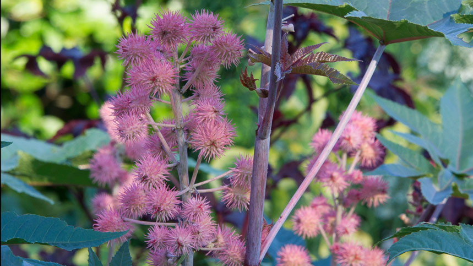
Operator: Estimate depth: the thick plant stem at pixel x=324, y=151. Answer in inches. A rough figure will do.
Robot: 28 inches
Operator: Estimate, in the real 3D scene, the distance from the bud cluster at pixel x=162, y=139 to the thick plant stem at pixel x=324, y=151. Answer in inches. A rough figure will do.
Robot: 5 inches
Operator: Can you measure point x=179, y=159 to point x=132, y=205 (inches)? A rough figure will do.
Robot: 2 inches
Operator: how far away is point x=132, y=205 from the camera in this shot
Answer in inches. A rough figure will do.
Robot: 27 inches
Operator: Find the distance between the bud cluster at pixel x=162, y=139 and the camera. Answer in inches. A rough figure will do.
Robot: 27 inches
